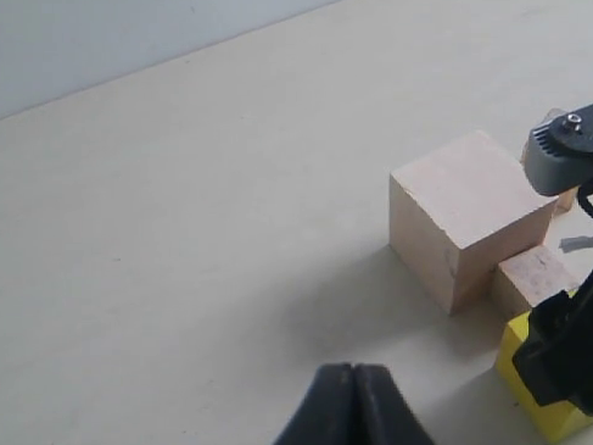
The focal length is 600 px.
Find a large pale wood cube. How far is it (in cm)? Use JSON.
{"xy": [466, 210], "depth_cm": 38.0}
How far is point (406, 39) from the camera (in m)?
0.630
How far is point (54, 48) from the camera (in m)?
0.557
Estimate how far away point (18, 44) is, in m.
0.540
